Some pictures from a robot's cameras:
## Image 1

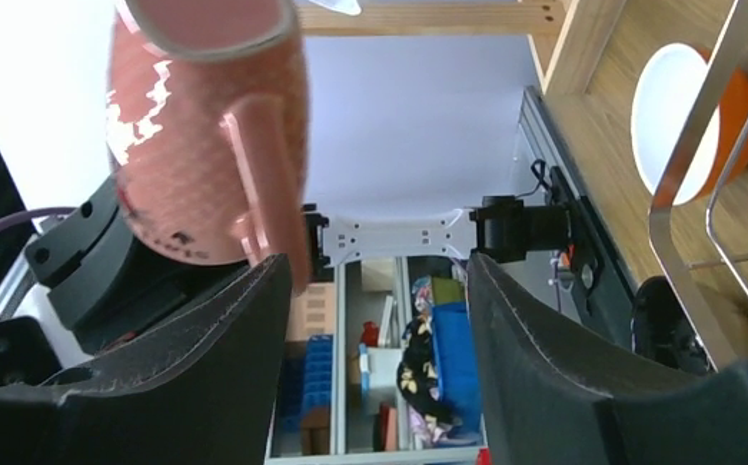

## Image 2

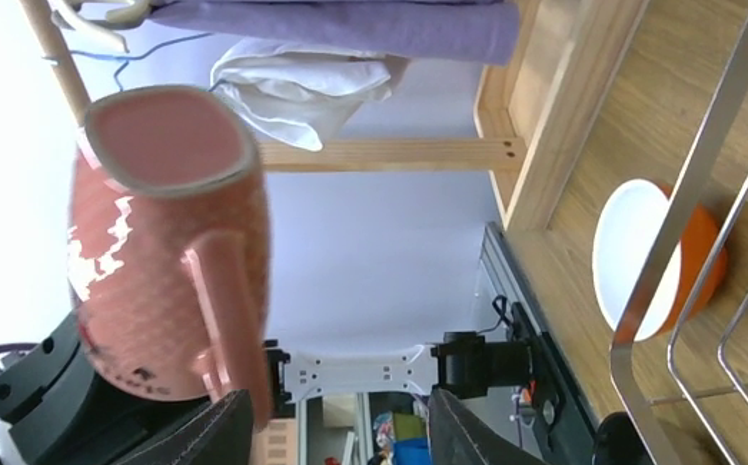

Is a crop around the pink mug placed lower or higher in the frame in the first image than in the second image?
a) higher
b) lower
a)
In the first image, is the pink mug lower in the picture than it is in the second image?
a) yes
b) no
b)
